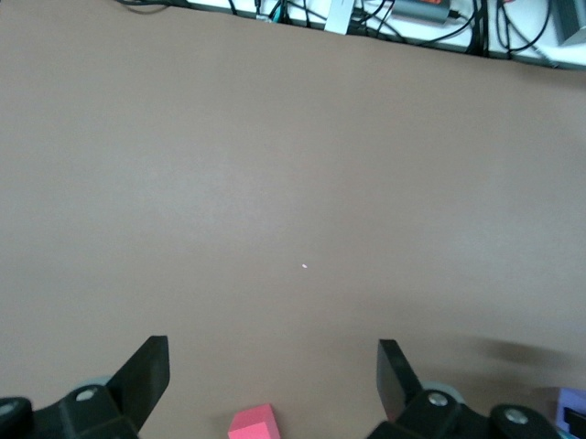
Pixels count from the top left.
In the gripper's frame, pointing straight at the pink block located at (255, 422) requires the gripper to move down.
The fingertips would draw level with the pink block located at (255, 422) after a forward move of 0.347 m.
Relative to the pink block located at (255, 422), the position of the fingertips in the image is higher.
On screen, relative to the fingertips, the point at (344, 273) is higher.
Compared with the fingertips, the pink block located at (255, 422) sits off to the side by 0.052 m left.
